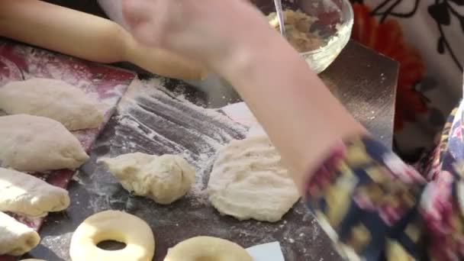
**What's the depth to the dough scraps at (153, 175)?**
114.1 centimetres.

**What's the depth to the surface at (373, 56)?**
137.6 centimetres.

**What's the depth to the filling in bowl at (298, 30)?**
135.8 centimetres.

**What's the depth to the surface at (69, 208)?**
114.2 centimetres.

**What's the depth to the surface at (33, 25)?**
131.2 centimetres.

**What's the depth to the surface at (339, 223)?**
86.2 centimetres.

